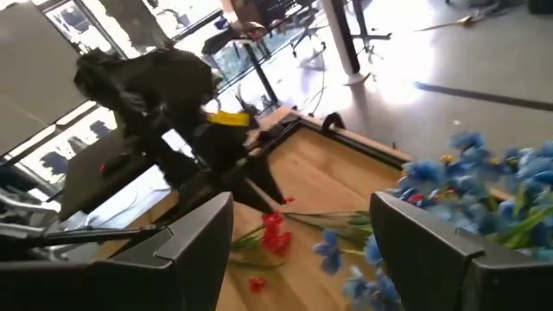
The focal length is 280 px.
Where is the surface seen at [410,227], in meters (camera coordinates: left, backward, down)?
(-0.036, -0.079, 0.020)

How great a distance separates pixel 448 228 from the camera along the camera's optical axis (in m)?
0.07

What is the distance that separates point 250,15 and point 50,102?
2.02 meters

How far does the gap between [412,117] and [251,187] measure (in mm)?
1884

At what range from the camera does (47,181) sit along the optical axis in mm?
2811

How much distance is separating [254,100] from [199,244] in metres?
3.21

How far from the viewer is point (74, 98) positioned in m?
2.68

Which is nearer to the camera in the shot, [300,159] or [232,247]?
[232,247]

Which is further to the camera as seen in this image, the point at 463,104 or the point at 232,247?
the point at 463,104

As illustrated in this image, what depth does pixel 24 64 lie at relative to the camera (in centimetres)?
240.2

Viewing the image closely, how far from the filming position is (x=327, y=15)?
2405 mm

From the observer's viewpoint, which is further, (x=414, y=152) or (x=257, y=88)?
(x=257, y=88)

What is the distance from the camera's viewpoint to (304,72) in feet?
10.77

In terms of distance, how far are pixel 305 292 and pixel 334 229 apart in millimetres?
130

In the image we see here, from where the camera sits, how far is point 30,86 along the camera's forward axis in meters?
2.46

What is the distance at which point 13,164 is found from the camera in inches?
102.93

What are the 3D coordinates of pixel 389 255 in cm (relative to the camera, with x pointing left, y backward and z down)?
(-3.5, -9.2, 3.3)
